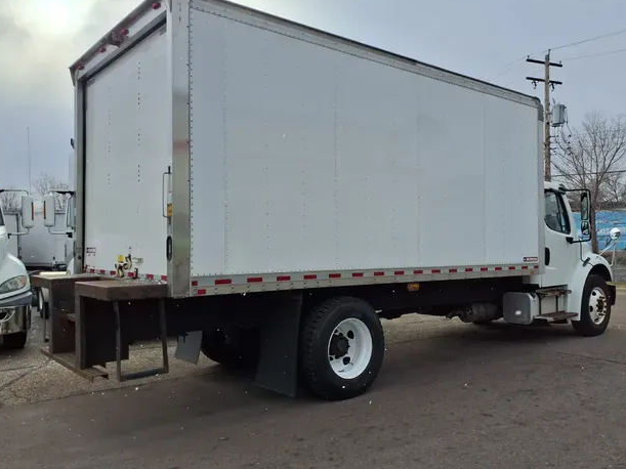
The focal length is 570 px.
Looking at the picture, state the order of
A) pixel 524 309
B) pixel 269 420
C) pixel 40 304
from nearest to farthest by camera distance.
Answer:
1. pixel 269 420
2. pixel 524 309
3. pixel 40 304

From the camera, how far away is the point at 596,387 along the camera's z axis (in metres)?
6.33

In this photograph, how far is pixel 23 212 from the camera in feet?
29.3

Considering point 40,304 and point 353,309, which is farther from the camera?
point 40,304

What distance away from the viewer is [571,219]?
942 centimetres

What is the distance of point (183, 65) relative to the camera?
4.80 meters

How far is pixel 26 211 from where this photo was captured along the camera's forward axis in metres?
8.94

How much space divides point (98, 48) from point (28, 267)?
11911mm

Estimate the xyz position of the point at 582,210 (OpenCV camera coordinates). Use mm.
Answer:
(4389, -392, 9215)

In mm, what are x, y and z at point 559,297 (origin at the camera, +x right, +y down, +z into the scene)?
(3917, 1000, 8990)

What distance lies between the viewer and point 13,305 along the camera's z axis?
7973mm

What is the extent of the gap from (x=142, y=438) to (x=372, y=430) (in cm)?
199

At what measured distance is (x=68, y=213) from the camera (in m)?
8.62

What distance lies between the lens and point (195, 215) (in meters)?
4.84

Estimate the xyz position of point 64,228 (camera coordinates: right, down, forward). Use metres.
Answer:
(-6.89, -0.16, 15.79)

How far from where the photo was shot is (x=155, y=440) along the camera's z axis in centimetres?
487

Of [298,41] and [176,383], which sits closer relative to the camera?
[298,41]

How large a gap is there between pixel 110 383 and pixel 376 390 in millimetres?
3150

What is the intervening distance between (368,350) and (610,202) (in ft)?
85.3

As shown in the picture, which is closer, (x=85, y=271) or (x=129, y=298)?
(x=129, y=298)

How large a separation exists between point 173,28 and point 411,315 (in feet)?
29.8

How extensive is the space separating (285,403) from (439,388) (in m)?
1.77

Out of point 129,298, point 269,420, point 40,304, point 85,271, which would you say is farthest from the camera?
point 40,304
